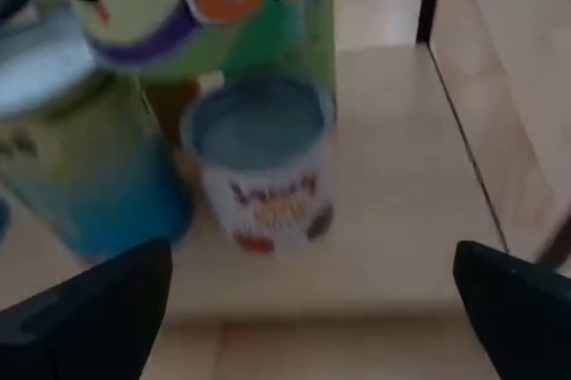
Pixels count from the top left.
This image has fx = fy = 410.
(1) Okay, the small can seen at (258,163) versus the tilted larger can seen at (44,149): which one's closer to the camera?
Solution: the tilted larger can
(2) Quick check: the small can seen at (258,163) wider than 3 centimetres? (yes/no)
Solution: yes
(3) length the small can seen at (258,163) please
Solution: 8.2 centimetres
